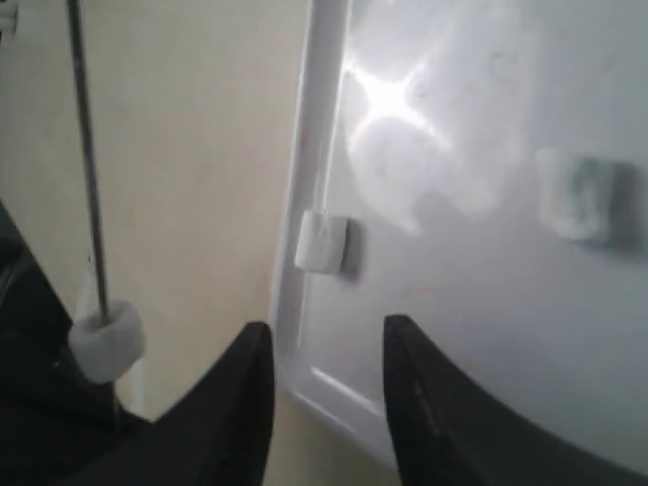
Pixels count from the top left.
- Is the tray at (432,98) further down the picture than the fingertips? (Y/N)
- N
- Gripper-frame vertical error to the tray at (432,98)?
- up by 5 cm
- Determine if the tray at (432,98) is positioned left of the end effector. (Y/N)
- N
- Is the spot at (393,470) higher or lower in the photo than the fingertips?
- lower
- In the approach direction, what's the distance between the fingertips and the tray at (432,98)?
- 9 cm
